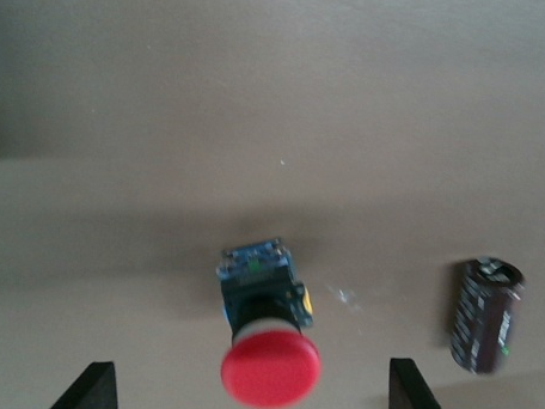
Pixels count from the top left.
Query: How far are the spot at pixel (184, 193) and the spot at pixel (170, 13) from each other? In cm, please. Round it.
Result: Approximately 8 cm.
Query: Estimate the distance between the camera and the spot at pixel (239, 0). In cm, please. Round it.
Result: 19 cm from the camera.
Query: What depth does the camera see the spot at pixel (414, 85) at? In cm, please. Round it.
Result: The depth is 21 cm.
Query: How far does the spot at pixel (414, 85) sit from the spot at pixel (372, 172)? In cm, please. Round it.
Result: About 5 cm apart.
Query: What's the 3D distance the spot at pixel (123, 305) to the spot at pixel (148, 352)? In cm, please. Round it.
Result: The distance is about 3 cm.
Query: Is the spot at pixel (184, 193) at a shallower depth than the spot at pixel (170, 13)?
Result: no
